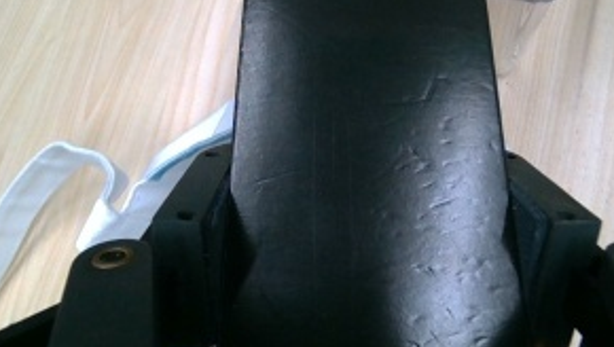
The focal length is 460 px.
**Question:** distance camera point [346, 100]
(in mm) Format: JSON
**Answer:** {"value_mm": 93}

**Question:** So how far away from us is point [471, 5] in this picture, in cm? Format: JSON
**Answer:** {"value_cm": 9.8}

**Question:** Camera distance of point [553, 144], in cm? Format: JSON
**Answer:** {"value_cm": 25.6}

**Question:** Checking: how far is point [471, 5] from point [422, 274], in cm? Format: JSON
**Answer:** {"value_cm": 5.9}

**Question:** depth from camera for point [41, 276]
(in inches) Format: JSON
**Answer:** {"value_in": 11.9}

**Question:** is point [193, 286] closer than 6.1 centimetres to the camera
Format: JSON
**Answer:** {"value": false}

